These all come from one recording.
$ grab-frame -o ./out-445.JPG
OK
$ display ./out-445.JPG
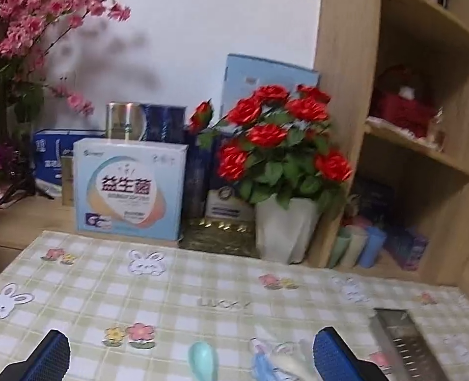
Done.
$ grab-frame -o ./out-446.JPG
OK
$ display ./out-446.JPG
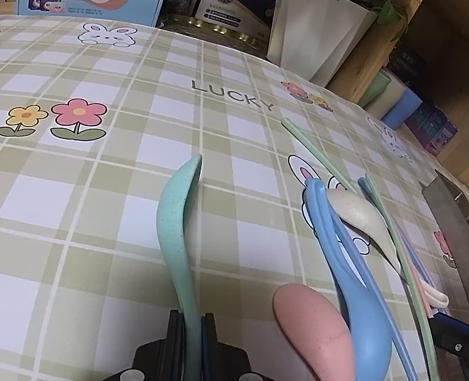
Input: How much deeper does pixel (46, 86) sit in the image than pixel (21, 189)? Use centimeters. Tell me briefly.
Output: Roughly 7.3 centimeters.
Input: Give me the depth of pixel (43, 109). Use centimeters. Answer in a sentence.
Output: Its depth is about 18.4 centimeters.
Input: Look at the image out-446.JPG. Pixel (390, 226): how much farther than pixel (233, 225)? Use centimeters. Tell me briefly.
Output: By about 7.0 centimeters.
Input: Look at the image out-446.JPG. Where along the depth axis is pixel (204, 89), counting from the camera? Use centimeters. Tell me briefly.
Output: 28.9 centimeters, roughly.
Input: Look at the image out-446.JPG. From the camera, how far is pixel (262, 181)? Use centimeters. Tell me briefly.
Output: 21.7 centimeters or so.
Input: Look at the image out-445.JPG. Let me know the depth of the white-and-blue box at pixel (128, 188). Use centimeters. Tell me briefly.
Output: Somewhere near 69.6 centimeters.
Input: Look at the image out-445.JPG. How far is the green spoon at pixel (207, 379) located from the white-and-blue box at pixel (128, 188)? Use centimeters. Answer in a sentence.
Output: I'd say 49.4 centimeters.
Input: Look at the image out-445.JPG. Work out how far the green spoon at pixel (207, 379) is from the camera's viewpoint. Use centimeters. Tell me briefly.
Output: 33.7 centimeters.
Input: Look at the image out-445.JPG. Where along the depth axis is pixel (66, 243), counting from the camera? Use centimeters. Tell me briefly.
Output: About 59.2 centimeters from the camera.
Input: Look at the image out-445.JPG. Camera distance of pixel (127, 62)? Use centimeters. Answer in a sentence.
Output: Pixel (127, 62) sits about 87.3 centimeters away.
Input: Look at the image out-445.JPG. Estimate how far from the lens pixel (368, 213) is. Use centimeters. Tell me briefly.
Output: 97.1 centimeters from the camera.
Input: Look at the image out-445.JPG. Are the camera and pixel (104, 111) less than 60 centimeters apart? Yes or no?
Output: No
